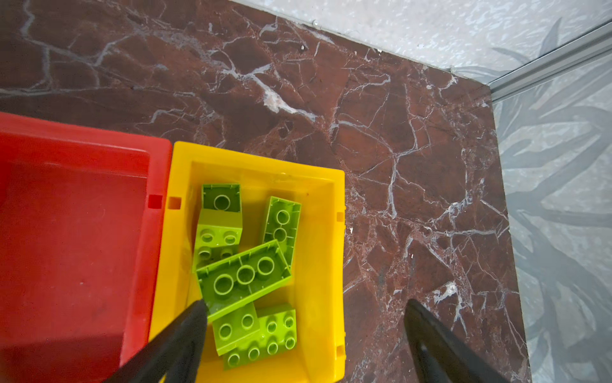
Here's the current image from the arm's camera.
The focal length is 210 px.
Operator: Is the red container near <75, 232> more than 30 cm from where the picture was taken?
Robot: Nope
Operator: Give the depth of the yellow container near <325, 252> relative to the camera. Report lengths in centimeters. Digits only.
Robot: 17
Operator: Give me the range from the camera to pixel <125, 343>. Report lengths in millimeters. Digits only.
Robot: 108
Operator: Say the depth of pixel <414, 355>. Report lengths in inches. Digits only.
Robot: 3
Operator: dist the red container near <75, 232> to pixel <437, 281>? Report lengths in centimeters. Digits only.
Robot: 40
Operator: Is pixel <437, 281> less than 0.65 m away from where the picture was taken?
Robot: Yep
